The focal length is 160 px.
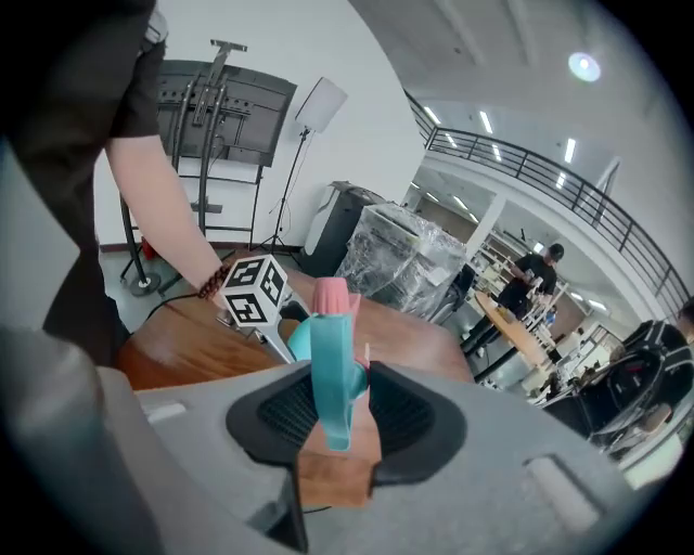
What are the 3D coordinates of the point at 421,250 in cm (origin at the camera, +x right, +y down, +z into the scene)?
(28.6, -10.9, 61.4)

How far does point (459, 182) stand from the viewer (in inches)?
122.18

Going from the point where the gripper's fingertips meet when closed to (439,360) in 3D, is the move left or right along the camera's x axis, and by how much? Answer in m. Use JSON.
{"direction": "right", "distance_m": 0.320}

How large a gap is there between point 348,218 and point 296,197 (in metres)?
0.61

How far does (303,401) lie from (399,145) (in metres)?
2.47

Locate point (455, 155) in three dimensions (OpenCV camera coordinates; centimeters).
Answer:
(248.3, -285.5, 287.6)

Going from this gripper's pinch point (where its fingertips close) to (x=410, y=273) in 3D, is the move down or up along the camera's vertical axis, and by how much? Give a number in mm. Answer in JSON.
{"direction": "up", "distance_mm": 74}

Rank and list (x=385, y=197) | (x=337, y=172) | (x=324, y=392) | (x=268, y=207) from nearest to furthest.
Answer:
(x=324, y=392), (x=268, y=207), (x=337, y=172), (x=385, y=197)

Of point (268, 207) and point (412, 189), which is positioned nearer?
point (268, 207)

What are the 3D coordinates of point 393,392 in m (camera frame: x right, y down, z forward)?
(0.024, 0.062, 0.077)

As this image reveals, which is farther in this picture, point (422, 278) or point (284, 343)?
point (422, 278)

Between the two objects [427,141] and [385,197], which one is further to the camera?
[427,141]

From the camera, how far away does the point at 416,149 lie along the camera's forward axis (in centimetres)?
185.9

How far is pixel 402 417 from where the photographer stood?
68 millimetres

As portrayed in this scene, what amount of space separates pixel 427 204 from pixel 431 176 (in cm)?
94.3

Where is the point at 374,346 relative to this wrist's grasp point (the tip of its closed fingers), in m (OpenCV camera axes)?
(0.080, 0.141, 0.339)

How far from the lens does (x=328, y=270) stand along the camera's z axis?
4.790ft

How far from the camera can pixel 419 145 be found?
1.84 meters

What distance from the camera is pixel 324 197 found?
1.47 meters

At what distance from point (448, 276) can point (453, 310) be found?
1.03m

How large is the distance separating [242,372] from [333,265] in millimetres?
1189

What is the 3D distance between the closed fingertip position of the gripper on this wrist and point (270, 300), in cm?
14.0

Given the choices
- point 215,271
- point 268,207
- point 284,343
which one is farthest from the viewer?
point 268,207

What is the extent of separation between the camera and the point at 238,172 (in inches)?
39.05

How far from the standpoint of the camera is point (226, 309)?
236mm

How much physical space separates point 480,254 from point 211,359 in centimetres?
426.8

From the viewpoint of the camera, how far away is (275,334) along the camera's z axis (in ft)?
0.78
